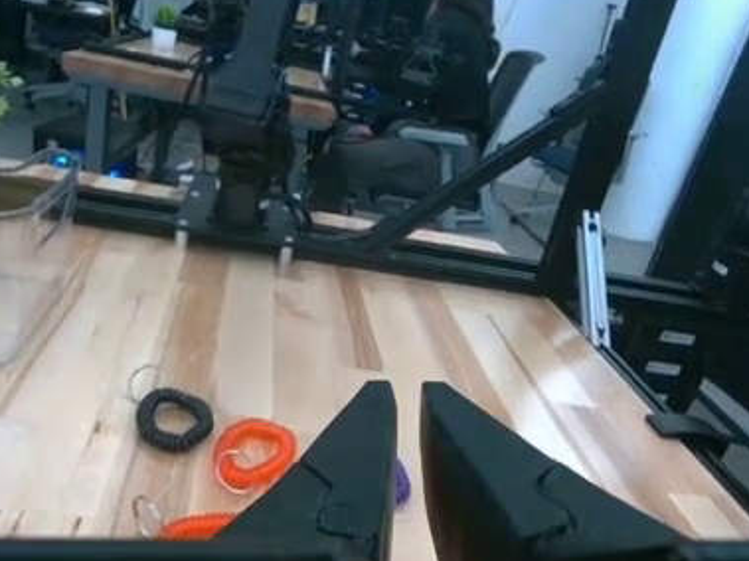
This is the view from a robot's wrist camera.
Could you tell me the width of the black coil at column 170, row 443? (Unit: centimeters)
About 4.5cm, judging by the image.

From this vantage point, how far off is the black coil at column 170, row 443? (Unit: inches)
14.2in, roughly.

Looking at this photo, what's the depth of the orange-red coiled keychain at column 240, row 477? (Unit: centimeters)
About 35.1cm.

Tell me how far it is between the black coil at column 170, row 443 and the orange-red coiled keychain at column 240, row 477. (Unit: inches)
I'd say 1.8in.

